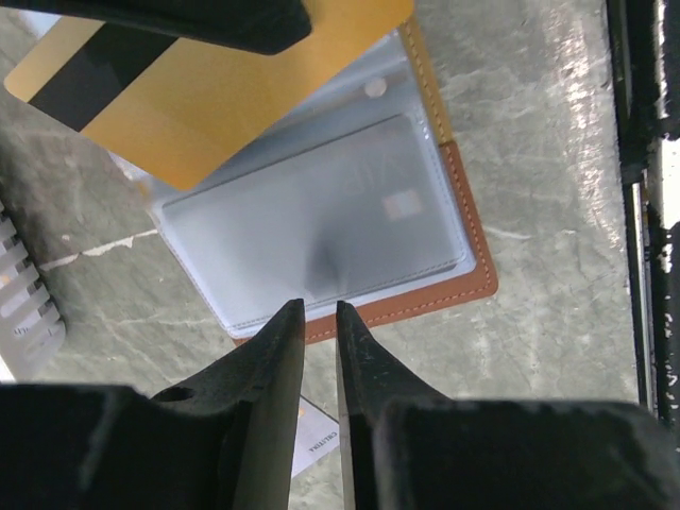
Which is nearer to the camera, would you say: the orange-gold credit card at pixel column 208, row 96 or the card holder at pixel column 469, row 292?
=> The orange-gold credit card
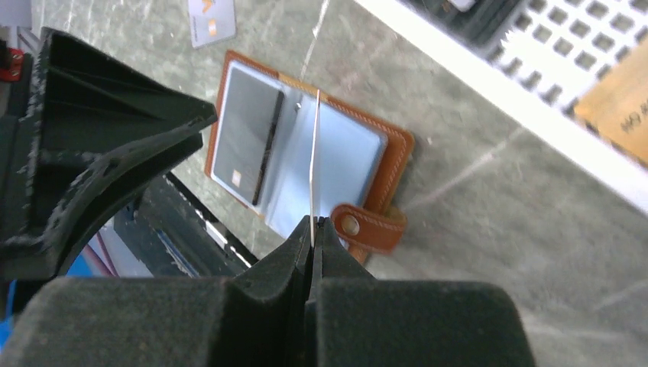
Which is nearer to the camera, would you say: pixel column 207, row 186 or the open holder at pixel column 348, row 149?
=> The open holder at pixel column 348, row 149
